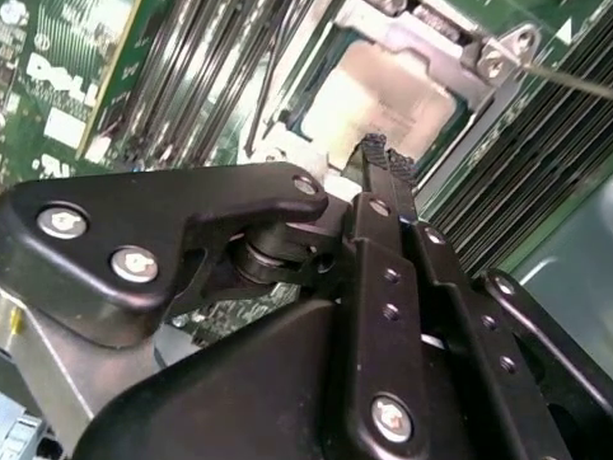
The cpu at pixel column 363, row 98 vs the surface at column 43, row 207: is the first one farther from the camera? yep
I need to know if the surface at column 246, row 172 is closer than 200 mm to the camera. yep
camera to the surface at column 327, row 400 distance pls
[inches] 2.7 in
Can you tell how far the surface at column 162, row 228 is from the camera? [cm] 8.2 cm
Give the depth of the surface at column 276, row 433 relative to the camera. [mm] 63 mm
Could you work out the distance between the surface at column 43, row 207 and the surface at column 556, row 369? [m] 0.096 m
